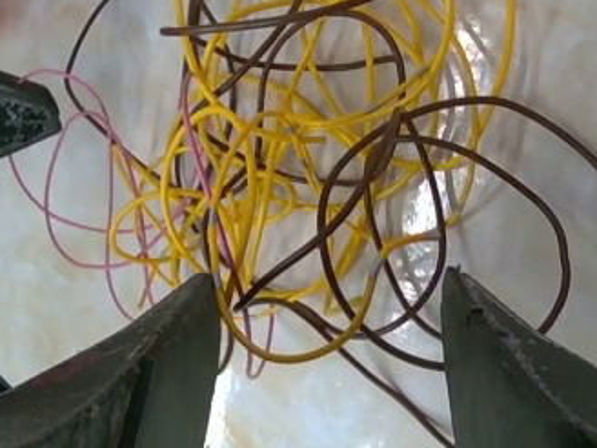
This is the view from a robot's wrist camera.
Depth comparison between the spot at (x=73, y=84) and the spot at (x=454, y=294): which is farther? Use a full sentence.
Between the spot at (x=73, y=84) and the spot at (x=454, y=294), the greater distance from the camera belongs to the spot at (x=73, y=84).
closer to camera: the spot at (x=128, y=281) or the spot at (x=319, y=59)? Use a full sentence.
Weighing the spot at (x=128, y=281) against the spot at (x=319, y=59) for camera distance, the nearer is the spot at (x=319, y=59).
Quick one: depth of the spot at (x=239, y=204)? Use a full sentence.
The spot at (x=239, y=204) appears at a camera distance of 22.1 centimetres.
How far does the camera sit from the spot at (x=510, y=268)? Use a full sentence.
In this image, the depth of the spot at (x=510, y=268) is roughly 16.7 centimetres.
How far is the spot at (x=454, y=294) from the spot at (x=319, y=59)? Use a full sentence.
Taking depth into account, the spot at (x=454, y=294) and the spot at (x=319, y=59) are 9.1 centimetres apart.
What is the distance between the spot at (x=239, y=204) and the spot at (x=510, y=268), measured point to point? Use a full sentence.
The distance of the spot at (x=239, y=204) from the spot at (x=510, y=268) is about 8.9 centimetres.
